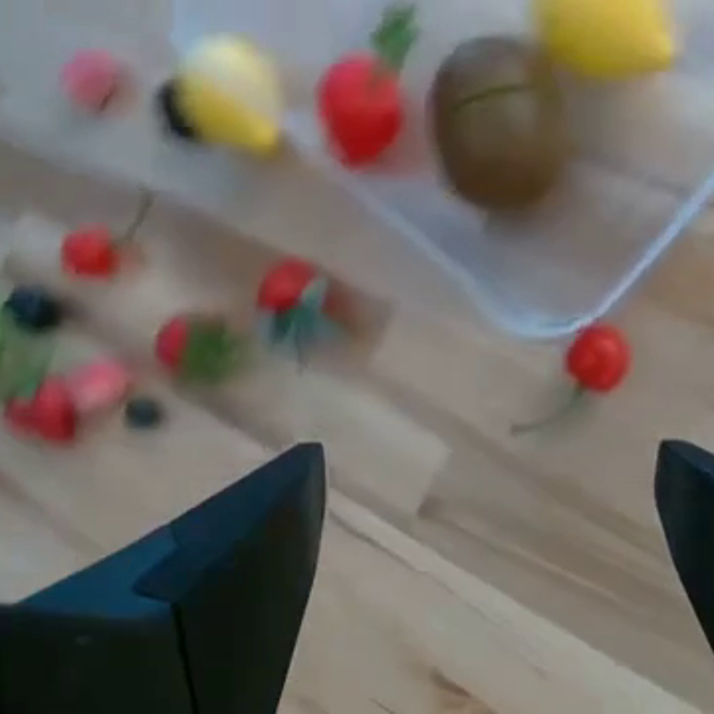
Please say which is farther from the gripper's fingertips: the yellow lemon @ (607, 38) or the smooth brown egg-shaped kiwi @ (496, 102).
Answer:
The yellow lemon
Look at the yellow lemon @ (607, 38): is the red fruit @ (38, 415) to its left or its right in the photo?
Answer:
Left
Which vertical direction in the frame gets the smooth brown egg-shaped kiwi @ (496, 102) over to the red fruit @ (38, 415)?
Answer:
Down
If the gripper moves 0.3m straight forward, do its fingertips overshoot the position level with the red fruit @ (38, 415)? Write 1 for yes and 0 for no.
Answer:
1
